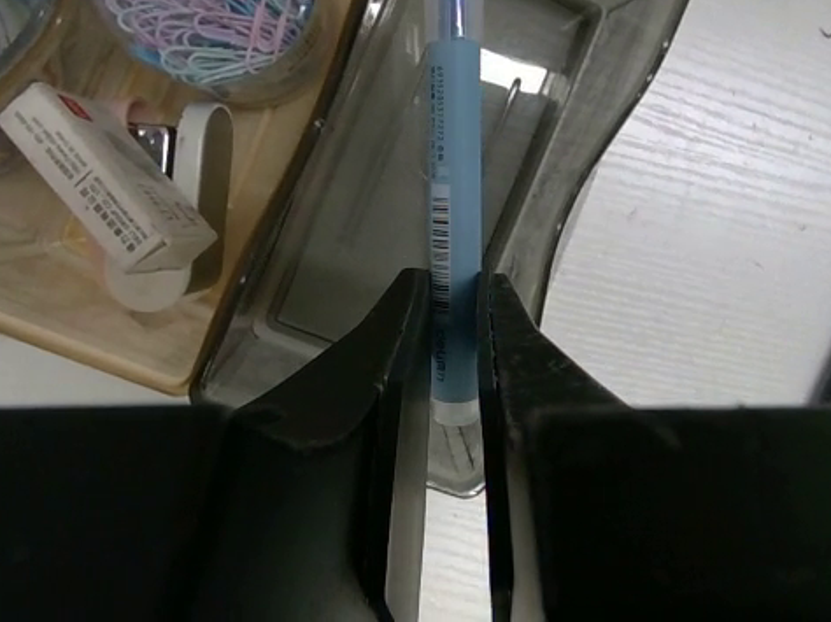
1. Need depth of the boxed eraser from the camera. (Unit: cm) Digits only.
17.4
2. What lateral offset do the fingertips have to make up to be aligned with the boxed eraser, in cm?
left 9.9
